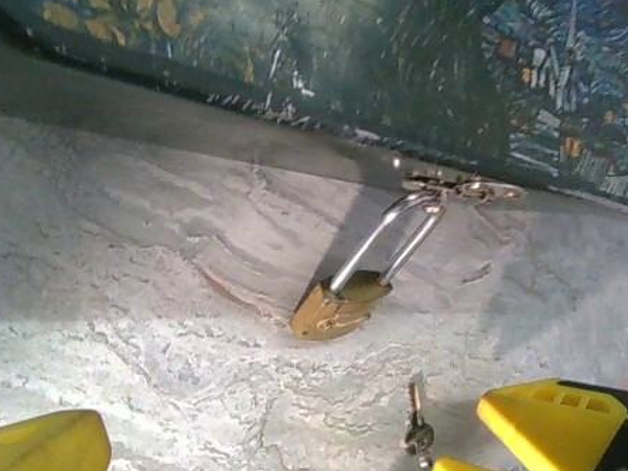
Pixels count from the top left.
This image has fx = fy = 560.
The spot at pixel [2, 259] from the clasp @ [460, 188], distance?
Roughly 11.9 centimetres

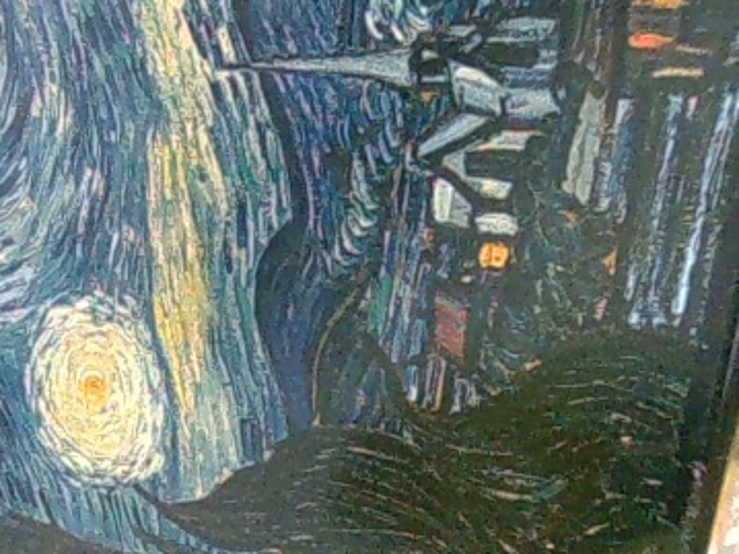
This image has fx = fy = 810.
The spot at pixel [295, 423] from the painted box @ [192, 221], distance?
Roughly 3.2 centimetres

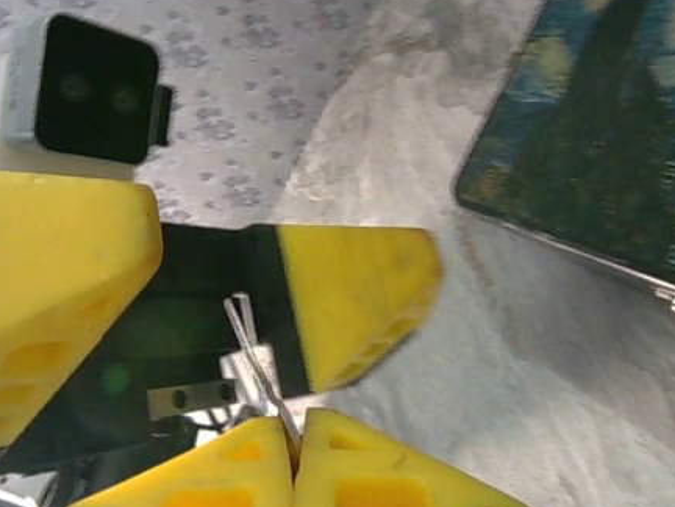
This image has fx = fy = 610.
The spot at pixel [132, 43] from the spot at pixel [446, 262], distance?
Roughly 27.0 centimetres

